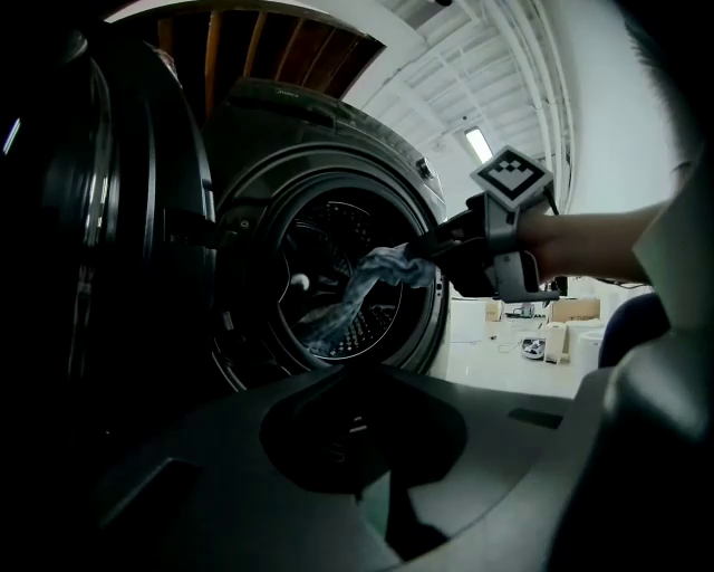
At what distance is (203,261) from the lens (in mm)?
115

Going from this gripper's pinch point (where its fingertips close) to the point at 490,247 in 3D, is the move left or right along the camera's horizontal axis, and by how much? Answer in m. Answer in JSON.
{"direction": "right", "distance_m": 0.127}

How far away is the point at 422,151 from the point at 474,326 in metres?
3.096

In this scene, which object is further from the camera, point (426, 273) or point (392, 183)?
point (392, 183)

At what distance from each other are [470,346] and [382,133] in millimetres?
3138

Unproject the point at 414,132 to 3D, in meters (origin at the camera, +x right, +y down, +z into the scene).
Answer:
(0.826, -2.056, 1.770)

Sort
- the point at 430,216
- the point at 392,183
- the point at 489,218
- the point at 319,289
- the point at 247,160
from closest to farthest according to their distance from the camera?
the point at 489,218 → the point at 247,160 → the point at 392,183 → the point at 430,216 → the point at 319,289

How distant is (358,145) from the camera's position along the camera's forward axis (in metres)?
0.258

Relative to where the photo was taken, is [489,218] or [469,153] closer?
[489,218]

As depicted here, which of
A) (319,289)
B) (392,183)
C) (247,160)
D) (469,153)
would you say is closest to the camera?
(247,160)

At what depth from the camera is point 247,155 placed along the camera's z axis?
16.6 cm

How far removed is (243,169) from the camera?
0.541ft

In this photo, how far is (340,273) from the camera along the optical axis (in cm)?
75.0

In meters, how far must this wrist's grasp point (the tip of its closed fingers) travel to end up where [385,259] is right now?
0.159

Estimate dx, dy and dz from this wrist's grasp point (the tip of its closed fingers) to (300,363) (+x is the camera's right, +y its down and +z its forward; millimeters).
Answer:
(-80, 55, 100)

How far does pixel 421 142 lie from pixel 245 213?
2846 mm

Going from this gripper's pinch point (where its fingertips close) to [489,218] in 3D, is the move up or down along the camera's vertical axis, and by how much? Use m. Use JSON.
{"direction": "up", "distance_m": 0.117}

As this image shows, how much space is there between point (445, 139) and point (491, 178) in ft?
8.205

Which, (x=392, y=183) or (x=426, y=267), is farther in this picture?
(x=392, y=183)

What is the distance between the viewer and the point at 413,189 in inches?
13.45

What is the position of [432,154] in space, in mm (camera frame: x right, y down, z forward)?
(1228, -2013, 2125)

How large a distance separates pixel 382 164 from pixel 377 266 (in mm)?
220

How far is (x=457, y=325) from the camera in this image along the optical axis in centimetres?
278.1

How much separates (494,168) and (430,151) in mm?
2902

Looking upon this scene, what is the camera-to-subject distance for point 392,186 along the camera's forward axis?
12.50 inches

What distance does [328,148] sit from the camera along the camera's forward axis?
0.229 m

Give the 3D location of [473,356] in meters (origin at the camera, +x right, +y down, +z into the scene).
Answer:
(1.966, 1.207, 2.305)
